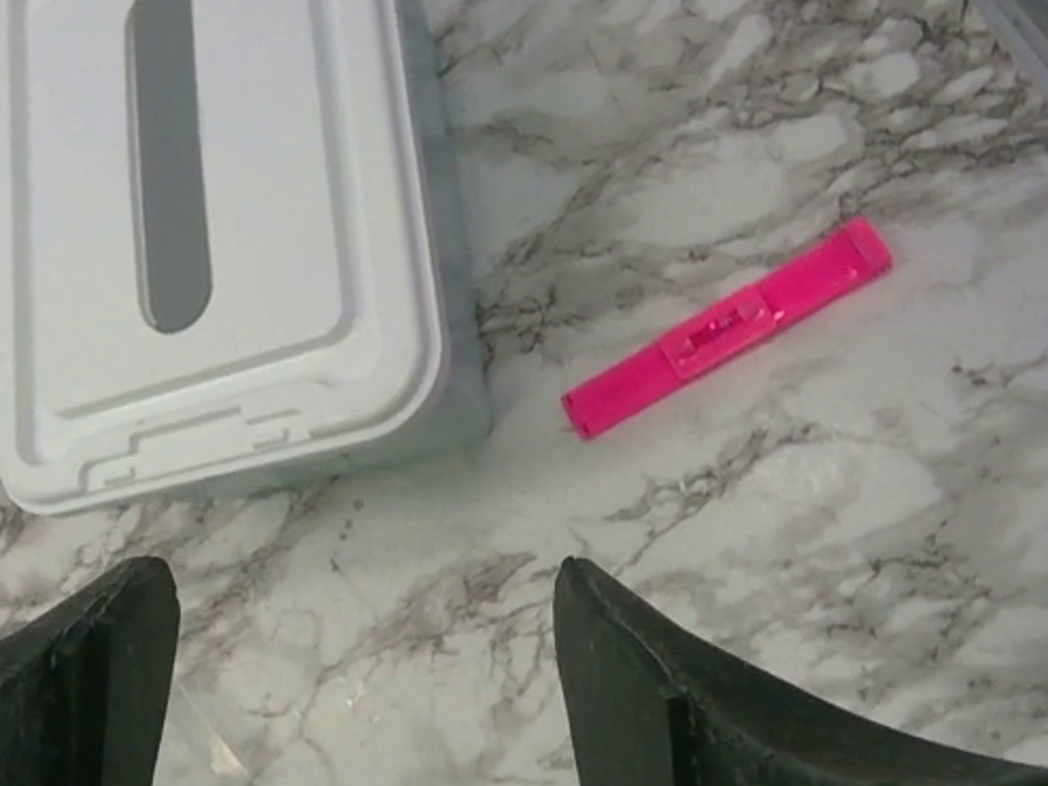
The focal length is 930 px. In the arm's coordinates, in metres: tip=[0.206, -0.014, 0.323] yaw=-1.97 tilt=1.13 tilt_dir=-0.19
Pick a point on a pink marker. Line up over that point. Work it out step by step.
Pink marker: pixel (849, 262)
Spot straight below the gripper: (660, 630)
Error right in the picture ≈ 0.096 m
Error up in the picture ≈ 0.161 m
Picture right, in the arm's axes = (cos(yaw), sin(yaw)) = (cos(-1.97), sin(-1.97)) = (-0.389, -0.921)
Picture up, in the arm's axes = (-sin(yaw), cos(yaw)) = (0.921, -0.389)
Move = error right * picture right + error up * picture up = 0.096 * (-0.389, -0.921) + 0.161 * (0.921, -0.389) = (0.111, -0.151) m
New position = tip + move = (0.206, -0.014) + (0.111, -0.151) = (0.317, -0.165) m
Distance to move = sqrt(0.111^2 + (-0.151)^2) = 0.187 m
Lined up before the move (within 0.02 m)? 0.187 >= 0.02, so no
